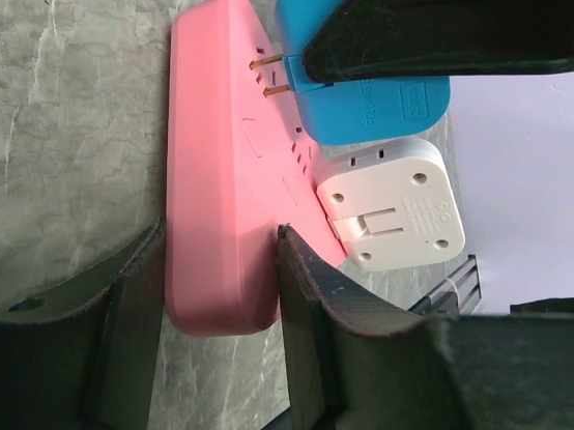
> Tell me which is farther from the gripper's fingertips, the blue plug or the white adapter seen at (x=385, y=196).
white adapter
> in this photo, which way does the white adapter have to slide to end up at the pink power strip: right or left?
left
